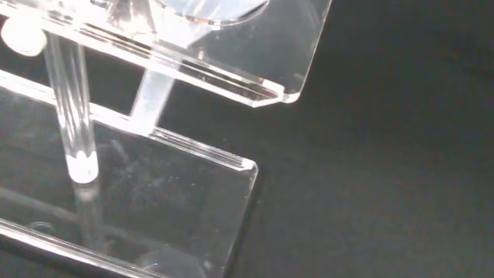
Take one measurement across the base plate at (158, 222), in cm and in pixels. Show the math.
True size ≈ 9.3 cm
Opposite edges: (80, 261), (129, 124)
Size in pixels = √((129 - 80)² + (261 - 124)²) = 145 px
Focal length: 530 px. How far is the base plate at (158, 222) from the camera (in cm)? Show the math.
Distance from the camera = focal length · true size / size in pixels = 530 · 9.3 / 145 = 34.0 cm
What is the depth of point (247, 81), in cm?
15.9
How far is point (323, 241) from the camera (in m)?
0.339
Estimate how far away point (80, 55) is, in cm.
22.9
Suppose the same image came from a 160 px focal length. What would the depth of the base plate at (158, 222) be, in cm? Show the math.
Distance from the camera = focal length · true size / size in pixels = 160 · 9.3 / 145 = 10.3 cm
